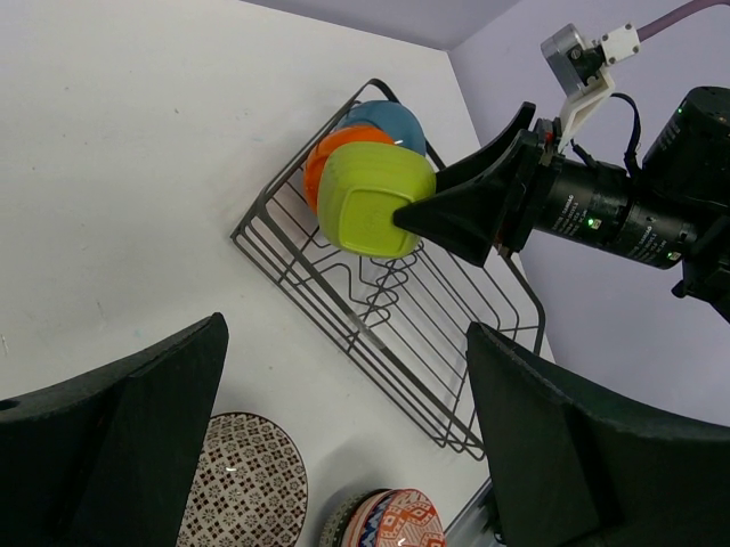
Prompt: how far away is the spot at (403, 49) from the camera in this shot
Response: Its depth is about 29.7 inches.

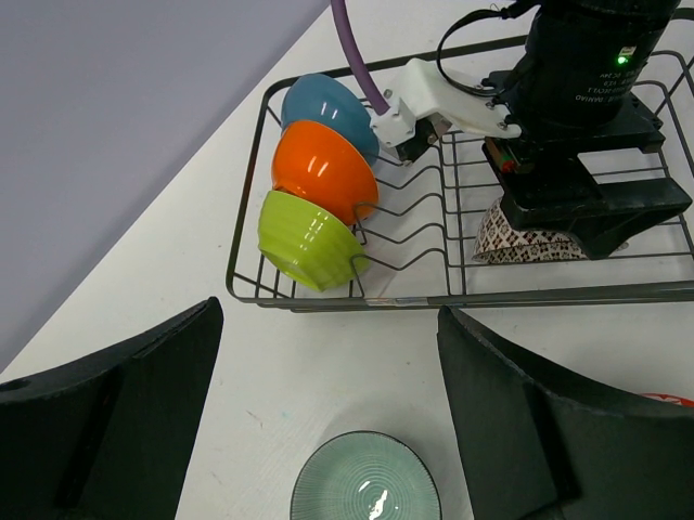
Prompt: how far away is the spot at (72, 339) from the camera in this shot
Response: Its depth is about 20.3 inches.

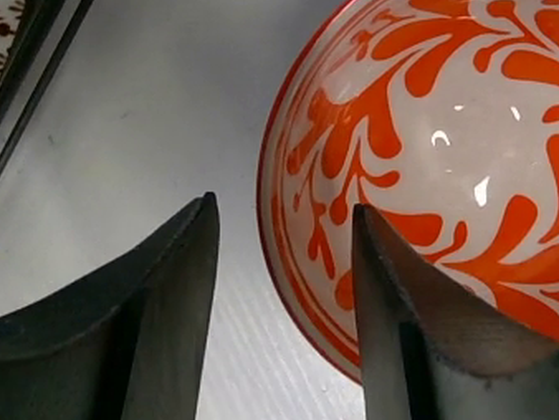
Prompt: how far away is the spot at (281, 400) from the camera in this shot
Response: Its depth is about 9.8 inches.

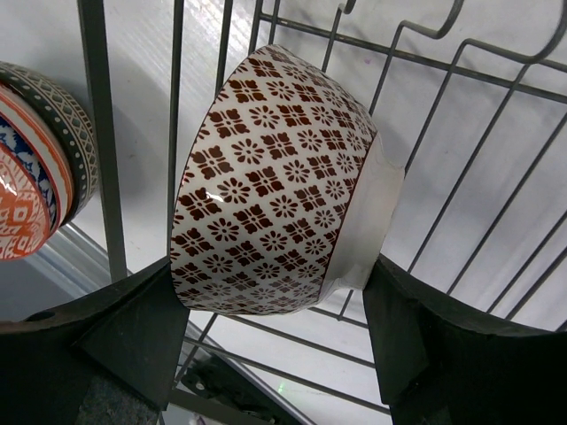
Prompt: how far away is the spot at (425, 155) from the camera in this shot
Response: Its depth is about 8.4 inches.

